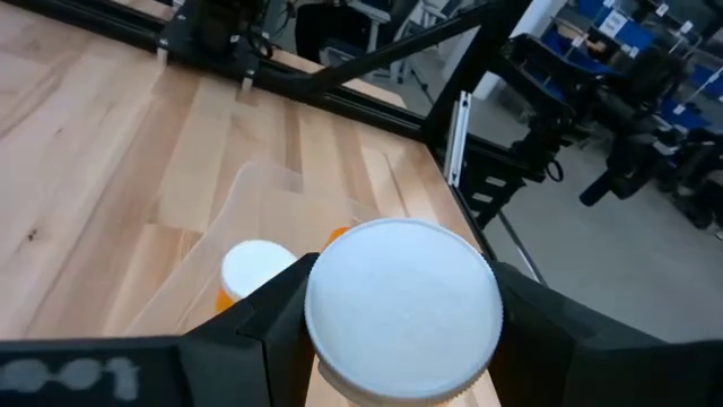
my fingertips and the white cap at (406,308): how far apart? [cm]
2.4
